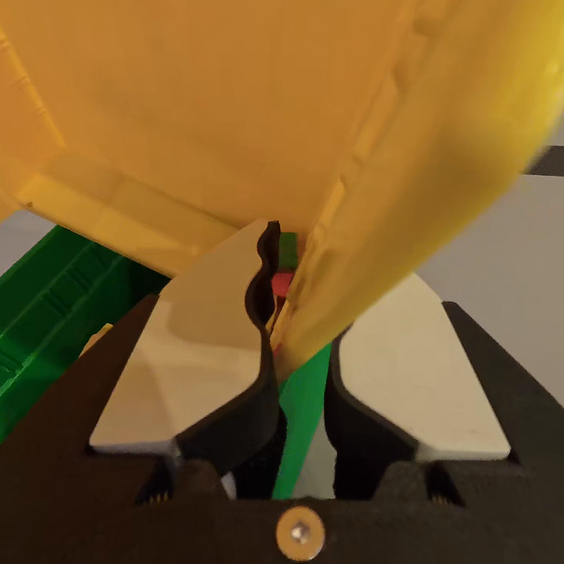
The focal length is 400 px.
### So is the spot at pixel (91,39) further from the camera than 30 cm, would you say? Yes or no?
no

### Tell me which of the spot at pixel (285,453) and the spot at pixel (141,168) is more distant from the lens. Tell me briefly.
The spot at pixel (141,168) is further.

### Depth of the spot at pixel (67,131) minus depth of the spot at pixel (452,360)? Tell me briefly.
The gap is 15.7 cm.

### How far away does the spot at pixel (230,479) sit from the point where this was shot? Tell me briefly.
Maybe 21.2 cm.

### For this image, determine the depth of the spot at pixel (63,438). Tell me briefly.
It's about 6.6 cm away.

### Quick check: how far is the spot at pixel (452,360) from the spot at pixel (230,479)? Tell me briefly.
Roughly 17.0 cm in a straight line.

